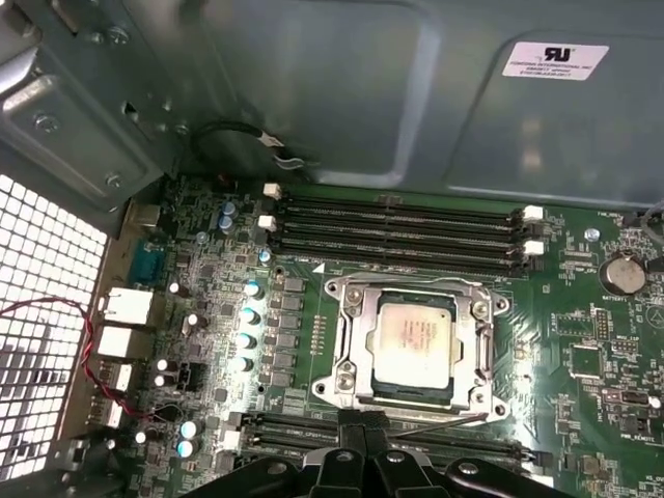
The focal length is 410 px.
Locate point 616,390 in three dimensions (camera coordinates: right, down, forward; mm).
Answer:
(149, 71, 213)

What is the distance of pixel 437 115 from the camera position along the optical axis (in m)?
0.180

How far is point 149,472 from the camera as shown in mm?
213

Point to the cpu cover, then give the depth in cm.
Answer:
[487, 358], 21.5 cm

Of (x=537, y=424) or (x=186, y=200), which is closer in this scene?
(x=537, y=424)

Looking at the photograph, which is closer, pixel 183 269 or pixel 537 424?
pixel 537 424

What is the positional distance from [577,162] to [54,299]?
25.0 cm

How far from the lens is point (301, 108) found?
0.628 feet

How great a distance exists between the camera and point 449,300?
0.741 feet

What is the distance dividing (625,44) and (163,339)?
0.805 feet

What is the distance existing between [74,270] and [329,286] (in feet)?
0.421

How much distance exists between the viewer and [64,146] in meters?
0.156

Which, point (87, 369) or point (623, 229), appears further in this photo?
point (623, 229)

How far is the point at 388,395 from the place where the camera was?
0.708ft

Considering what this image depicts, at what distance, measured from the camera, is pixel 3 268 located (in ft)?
0.499

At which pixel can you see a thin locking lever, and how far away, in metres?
(465,421), 0.210 metres

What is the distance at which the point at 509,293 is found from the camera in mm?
230

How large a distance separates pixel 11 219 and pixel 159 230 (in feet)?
0.278

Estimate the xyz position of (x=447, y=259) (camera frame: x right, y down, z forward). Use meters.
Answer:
(0.066, 0.003, 0.234)
